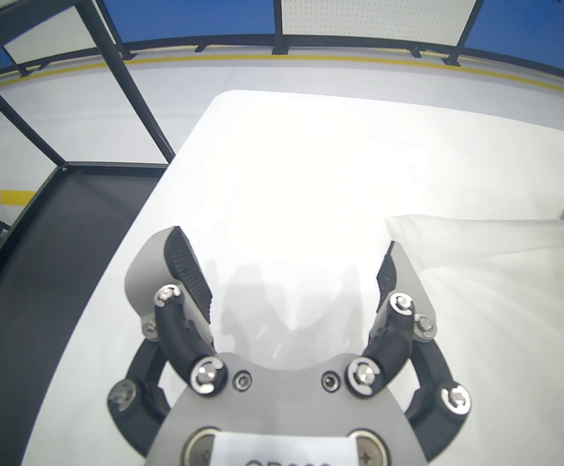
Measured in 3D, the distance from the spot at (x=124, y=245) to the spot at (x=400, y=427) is 0.23 m.
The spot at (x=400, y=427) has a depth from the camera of 0.05 m.
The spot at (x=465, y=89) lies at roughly 1.45 m from the camera.
